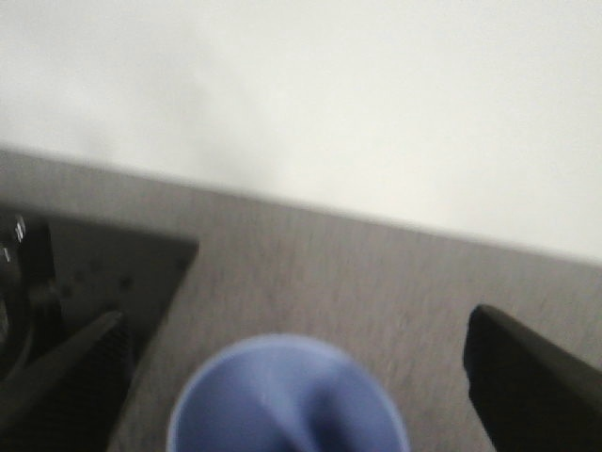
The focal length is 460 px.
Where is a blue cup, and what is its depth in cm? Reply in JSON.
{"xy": [277, 393], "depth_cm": 21.0}
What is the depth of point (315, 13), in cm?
40.6
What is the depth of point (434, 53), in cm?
41.9
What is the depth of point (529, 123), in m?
0.451
